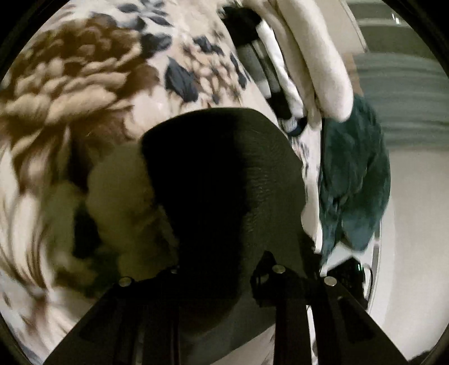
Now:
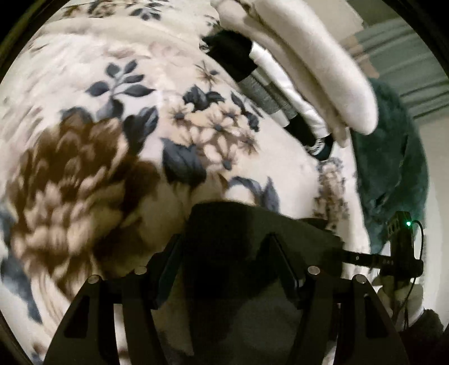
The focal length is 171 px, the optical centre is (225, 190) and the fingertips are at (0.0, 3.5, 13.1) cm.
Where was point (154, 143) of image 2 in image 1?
[162, 58]
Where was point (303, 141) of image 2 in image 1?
[279, 115]
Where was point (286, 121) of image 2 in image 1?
[269, 92]
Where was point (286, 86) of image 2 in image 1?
[278, 62]
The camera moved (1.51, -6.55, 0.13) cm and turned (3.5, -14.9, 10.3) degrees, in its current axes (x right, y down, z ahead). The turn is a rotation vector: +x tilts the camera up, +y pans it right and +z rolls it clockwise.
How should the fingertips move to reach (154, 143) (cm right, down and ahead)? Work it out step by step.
Match in image 1: (162, 58)
Lens distortion: too large to triangulate
Depth: about 13.6 cm
Right of the camera: about -6.1 cm
Down from the camera: about -4.1 cm
Offset = (right, down, depth) - fingertips = (-6.1, -4.1, 13.6) - (0.0, 3.5, 13.1) = (-6.1, -7.6, 0.5) cm
Is that point where the fingertips would close? no
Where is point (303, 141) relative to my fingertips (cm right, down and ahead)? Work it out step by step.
Match in image 1: (279, 115)
Lens distortion: too large to triangulate
Depth: about 26.6 cm
Right of the camera: about 13.7 cm
Down from the camera: about -8.6 cm
Offset = (right, down, depth) - fingertips = (13.7, -8.6, 26.6) - (0.0, 3.5, 13.1) = (13.7, -12.1, 13.5) cm
Is that point where the fingertips would close? no
